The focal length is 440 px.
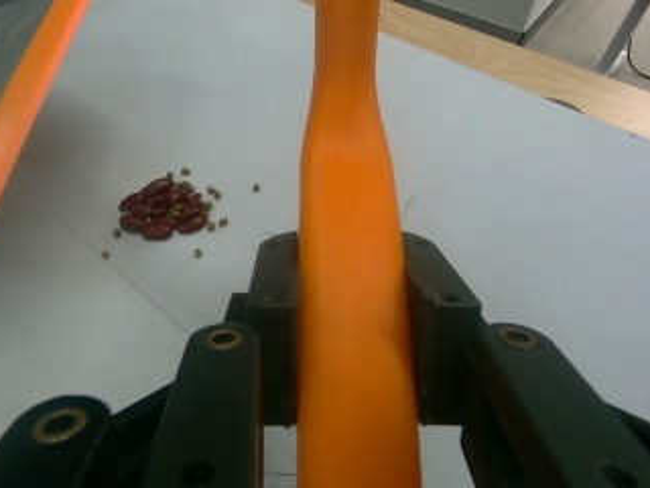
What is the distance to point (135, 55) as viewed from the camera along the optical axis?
348mm

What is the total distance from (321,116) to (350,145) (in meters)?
0.013

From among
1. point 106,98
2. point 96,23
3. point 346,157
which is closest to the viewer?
point 346,157

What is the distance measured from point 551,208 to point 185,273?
215 mm

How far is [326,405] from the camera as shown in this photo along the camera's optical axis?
7.8 cm

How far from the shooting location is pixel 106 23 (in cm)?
37.7

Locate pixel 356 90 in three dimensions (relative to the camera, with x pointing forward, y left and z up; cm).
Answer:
(11.8, -0.8, 4.1)

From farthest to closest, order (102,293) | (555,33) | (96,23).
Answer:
1. (555,33)
2. (96,23)
3. (102,293)

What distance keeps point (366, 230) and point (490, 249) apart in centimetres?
17.4

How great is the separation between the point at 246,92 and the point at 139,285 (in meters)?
0.173

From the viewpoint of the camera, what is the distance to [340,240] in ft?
0.309

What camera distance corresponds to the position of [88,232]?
242mm

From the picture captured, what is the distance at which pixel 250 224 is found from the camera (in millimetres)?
251

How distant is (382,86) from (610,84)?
8.10 inches

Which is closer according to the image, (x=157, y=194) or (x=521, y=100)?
(x=157, y=194)

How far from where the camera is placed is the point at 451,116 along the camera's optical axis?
1.044ft

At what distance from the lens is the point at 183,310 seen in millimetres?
217

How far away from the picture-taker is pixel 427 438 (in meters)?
0.189

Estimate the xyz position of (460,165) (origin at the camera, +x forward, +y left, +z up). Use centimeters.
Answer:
(28.9, -8.6, 5.0)

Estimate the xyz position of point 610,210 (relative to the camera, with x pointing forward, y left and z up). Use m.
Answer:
(0.269, -0.169, 0.020)

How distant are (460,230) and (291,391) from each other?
19.8 cm

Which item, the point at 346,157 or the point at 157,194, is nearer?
the point at 346,157
